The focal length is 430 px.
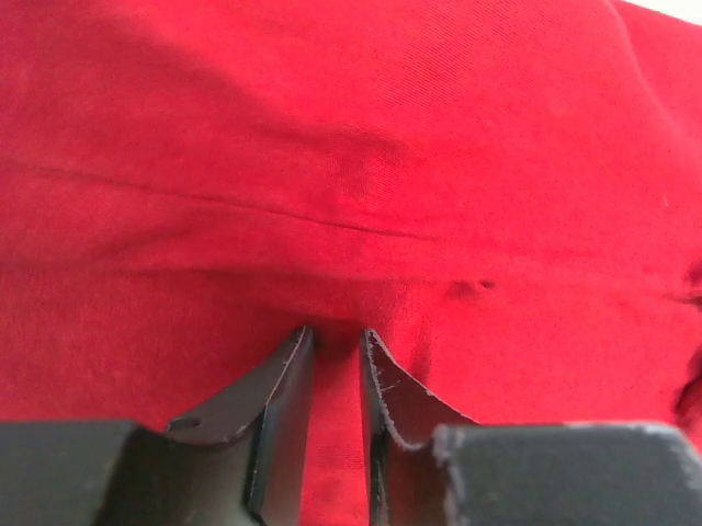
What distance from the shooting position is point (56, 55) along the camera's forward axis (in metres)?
0.101

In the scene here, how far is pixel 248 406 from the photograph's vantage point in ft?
0.266

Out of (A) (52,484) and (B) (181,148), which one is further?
(B) (181,148)

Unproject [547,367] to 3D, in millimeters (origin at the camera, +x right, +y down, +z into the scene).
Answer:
(76, 40, 170)

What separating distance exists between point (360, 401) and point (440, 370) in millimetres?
31

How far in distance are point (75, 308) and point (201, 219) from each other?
0.043 m

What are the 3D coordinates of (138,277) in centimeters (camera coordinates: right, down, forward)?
(-6.2, 0.3, 12.1)

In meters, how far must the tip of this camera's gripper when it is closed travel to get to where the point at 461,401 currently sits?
0.056

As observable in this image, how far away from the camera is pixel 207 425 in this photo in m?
0.070

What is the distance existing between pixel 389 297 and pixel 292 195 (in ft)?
0.147

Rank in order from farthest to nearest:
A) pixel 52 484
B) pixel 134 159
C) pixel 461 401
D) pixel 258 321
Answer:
pixel 461 401 → pixel 258 321 → pixel 134 159 → pixel 52 484

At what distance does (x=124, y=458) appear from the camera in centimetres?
3.8

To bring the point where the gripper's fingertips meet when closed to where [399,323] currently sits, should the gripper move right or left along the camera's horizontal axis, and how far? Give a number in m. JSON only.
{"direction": "right", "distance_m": 0.022}

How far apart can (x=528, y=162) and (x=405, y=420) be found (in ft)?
0.350

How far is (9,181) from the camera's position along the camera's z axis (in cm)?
10.6

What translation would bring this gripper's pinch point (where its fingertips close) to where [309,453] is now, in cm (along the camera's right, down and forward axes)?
(-0.9, 4.1, 0.1)

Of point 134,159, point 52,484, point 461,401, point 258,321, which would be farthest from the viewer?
point 461,401

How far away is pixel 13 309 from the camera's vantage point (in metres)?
0.113

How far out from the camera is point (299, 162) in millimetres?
125

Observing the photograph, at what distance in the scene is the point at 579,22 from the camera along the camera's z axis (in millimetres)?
137

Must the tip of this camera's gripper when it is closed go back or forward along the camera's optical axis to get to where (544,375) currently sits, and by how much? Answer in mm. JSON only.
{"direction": "forward", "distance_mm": 22}

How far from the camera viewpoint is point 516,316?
160mm

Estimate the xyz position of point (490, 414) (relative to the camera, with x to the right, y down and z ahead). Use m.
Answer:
(0.052, 0.058, 0.167)

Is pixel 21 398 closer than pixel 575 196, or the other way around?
pixel 21 398

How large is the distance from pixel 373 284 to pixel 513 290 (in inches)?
2.12

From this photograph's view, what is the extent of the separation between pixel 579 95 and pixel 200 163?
126mm
